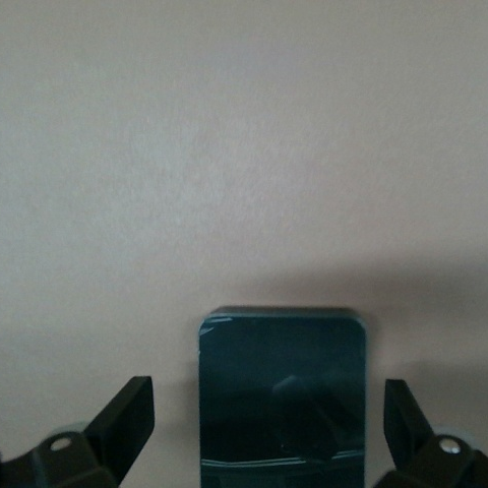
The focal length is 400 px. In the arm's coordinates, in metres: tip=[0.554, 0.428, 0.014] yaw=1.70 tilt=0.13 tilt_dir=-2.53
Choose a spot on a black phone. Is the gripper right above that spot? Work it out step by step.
Black phone: pixel (281, 398)
Where the gripper would land: (273, 385)
Offset right in the image: about 0.003 m
Offset up in the image: about -0.005 m
Image right, in the arm's axes = (cos(yaw), sin(yaw)) = (cos(1.70), sin(1.70)) = (-0.129, 0.992)
Image up, in the arm's axes = (-sin(yaw), cos(yaw)) = (-0.992, -0.129)
Move = offset right * image right + offset up * image up = 0.003 * (-0.129, 0.992) + (-0.005) * (-0.992, -0.129) = (0.005, 0.004) m
New position = tip + move = (0.554, 0.428) + (0.005, 0.004) = (0.559, 0.432) m
Distance to move = sqrt(0.005^2 + 0.004^2) = 0.006 m
Lined up (within 0.02 m)? 0.006 < 0.02, so yes
